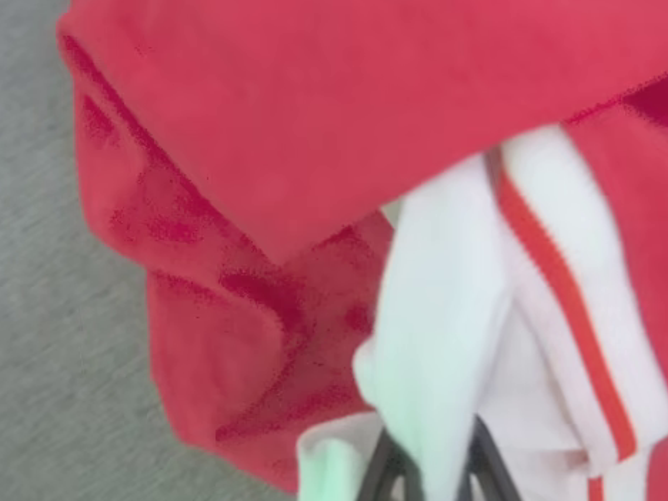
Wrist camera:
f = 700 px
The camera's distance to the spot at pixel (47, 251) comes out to 198 mm.
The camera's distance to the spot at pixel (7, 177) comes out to 203 mm.
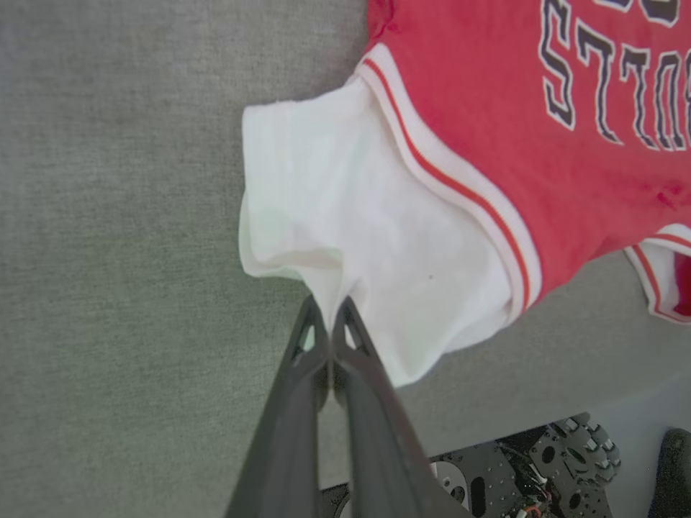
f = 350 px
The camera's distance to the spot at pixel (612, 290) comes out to 231 mm.
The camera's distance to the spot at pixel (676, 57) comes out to 217 mm.
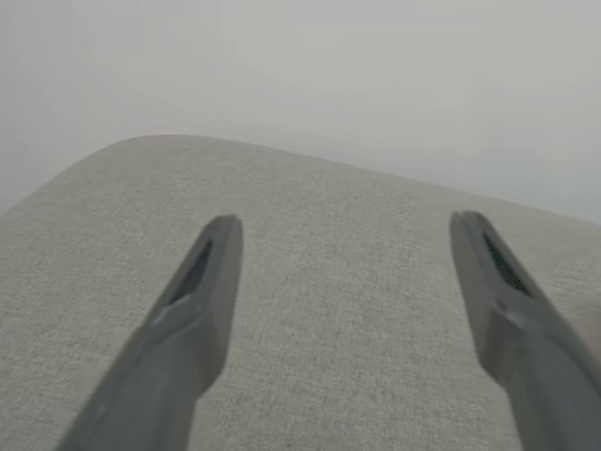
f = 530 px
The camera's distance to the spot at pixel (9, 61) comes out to 649 mm.
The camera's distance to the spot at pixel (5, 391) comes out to 259 mm.
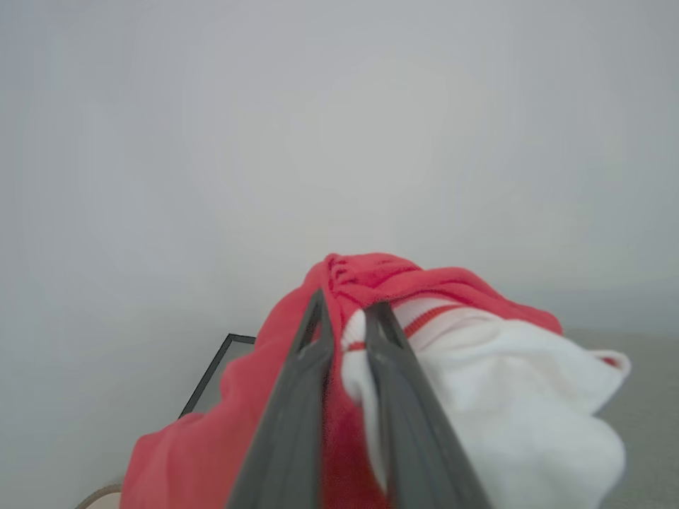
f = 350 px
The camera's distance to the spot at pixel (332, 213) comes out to 511 mm.
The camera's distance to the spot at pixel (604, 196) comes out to 383 mm.
